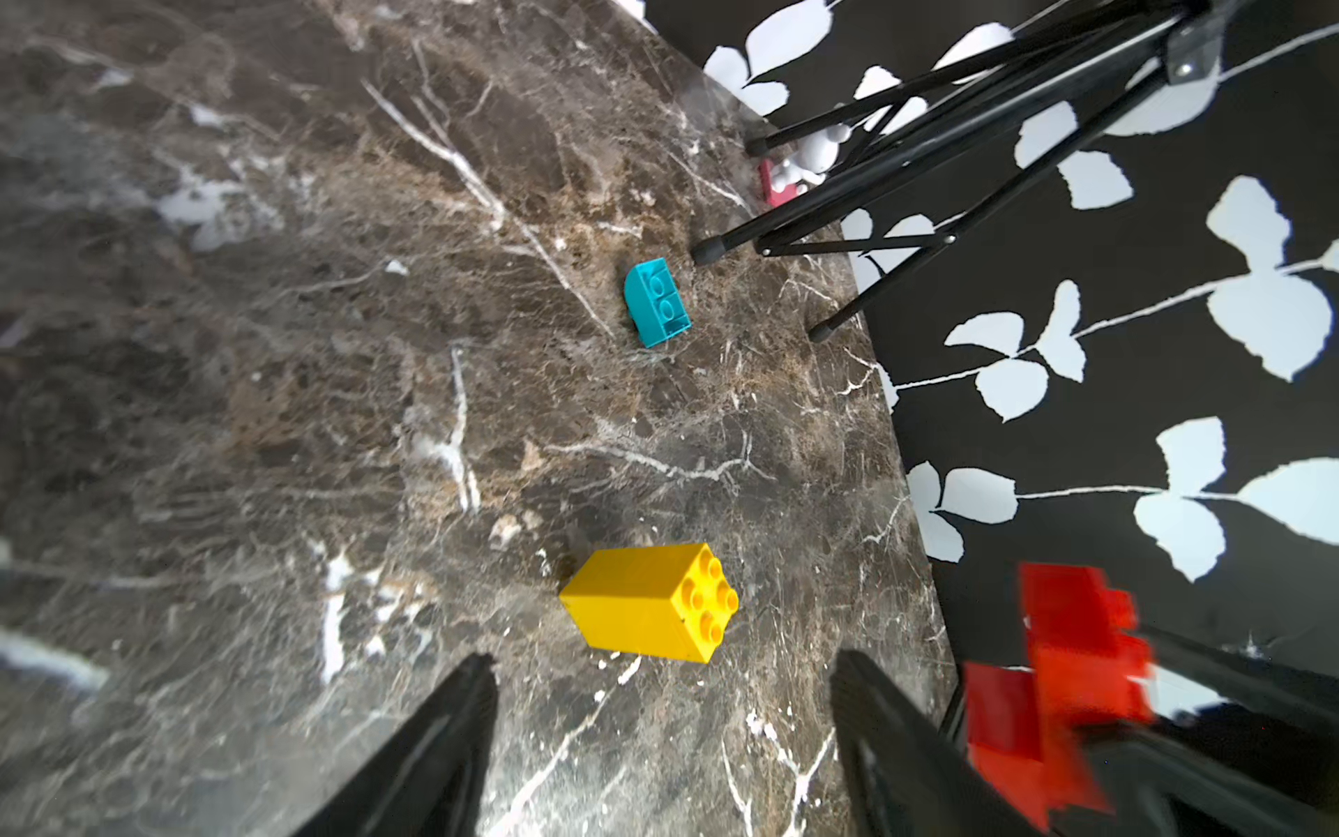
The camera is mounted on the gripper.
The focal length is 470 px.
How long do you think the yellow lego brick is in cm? Roughly 8.2cm.
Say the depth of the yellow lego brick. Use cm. Its depth is about 18.7cm.
